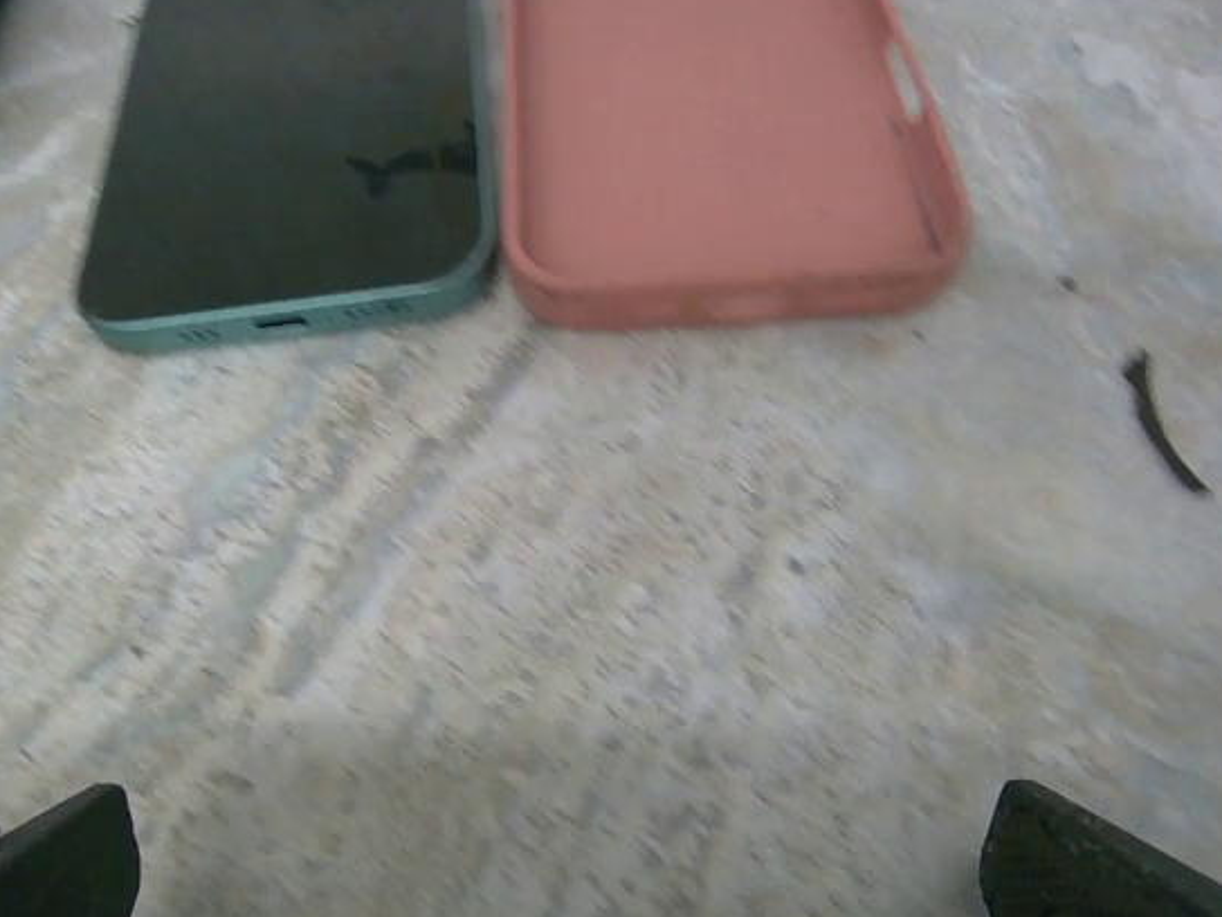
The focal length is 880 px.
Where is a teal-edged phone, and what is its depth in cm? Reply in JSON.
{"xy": [290, 140], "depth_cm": 15.9}
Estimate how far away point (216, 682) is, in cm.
11.6
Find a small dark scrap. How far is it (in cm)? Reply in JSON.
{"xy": [1153, 421], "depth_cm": 12.8}
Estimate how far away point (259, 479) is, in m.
0.132
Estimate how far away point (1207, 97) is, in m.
0.163
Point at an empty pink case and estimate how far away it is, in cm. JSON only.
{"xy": [715, 140], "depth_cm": 16.5}
